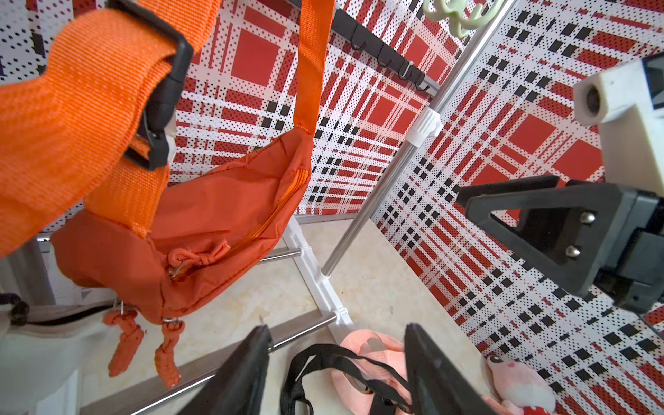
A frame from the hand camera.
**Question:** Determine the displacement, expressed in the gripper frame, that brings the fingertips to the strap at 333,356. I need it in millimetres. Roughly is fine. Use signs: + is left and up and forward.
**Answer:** [3, -256, 151]

